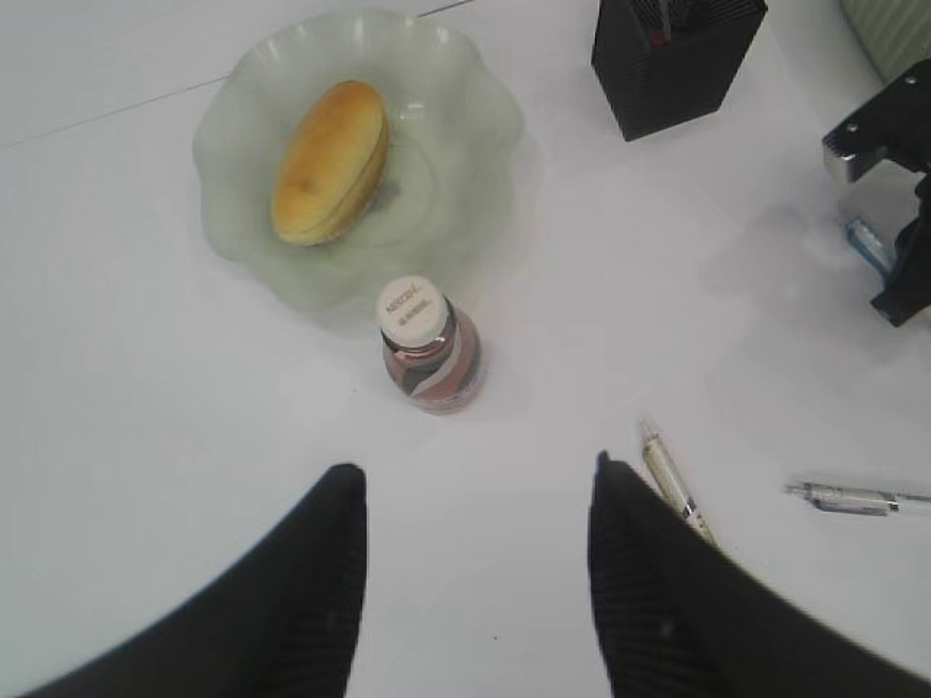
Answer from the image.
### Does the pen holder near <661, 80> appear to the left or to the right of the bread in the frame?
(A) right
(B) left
A

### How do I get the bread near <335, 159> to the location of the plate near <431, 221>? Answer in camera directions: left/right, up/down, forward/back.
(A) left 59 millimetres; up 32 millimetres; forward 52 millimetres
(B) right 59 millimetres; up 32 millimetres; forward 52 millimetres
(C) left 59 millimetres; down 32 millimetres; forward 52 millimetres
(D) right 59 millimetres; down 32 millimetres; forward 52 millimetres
D

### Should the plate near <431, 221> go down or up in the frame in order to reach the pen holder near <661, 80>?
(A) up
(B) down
A

